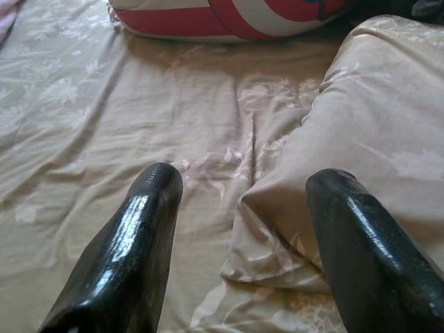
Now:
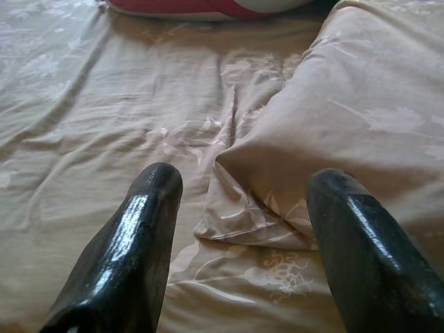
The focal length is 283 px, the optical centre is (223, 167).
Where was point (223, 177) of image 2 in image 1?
[249, 219]
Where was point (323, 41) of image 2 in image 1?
[342, 73]
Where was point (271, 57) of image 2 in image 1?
[287, 82]
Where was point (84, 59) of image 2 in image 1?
[102, 84]
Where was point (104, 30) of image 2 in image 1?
[120, 53]
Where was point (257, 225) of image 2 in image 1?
[284, 268]
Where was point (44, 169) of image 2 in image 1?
[68, 202]
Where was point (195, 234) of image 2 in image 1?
[222, 275]
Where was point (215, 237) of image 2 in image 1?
[243, 279]
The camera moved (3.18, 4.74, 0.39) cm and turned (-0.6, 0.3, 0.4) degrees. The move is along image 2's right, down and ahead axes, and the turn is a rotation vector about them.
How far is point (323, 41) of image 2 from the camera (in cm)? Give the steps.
In image 1: (342, 73)
Lens distortion: small
Corrected for the turn = (342, 73) rotated by (0.6, -0.3, -0.4) degrees = (340, 69)
Shift in y = 69 − 41 = 28 px
Pixels from centre = 69 − 167 = -98 px
Depth = (focal length × move down − pixels from centre × move ahead) / shift = (283 × 4.74 − (-98) × 0.39) / 28 = (1341.42 − (-38.22)) / 28 = 1379.64 / 28 = 49.3 cm
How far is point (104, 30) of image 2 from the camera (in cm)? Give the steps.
In image 1: (120, 53)
Lens distortion: small
Corrected for the turn = (120, 53) rotated by (0.6, -0.3, -0.4) degrees = (117, 50)
Shift in y = 50 − 30 = 20 px
Pixels from centre = 50 − 167 = -117 px
Depth = (focal length × move down − pixels from centre × move ahead) / shift = (283 × 4.74 − (-117) × 0.39) / 20 = (1341.42 − (-45.63)) / 20 = 1387.05 / 20 = 69.4 cm
